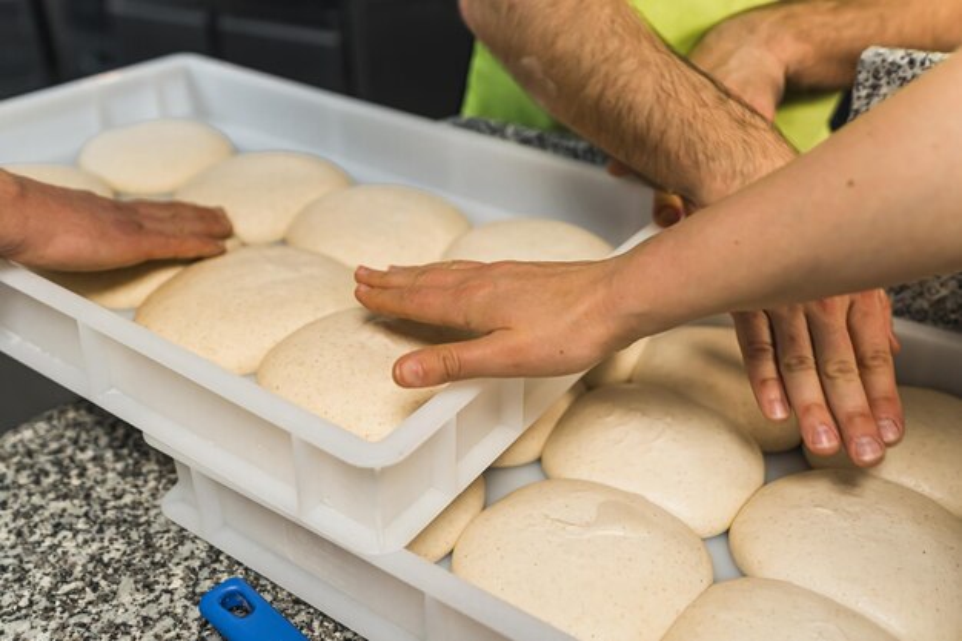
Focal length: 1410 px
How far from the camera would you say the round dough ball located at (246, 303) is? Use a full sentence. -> Relative to the camera, the round dough ball located at (246, 303) sits at a depth of 893 millimeters.
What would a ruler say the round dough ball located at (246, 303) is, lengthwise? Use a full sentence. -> End to end, the round dough ball located at (246, 303) spans about 140 millimeters.
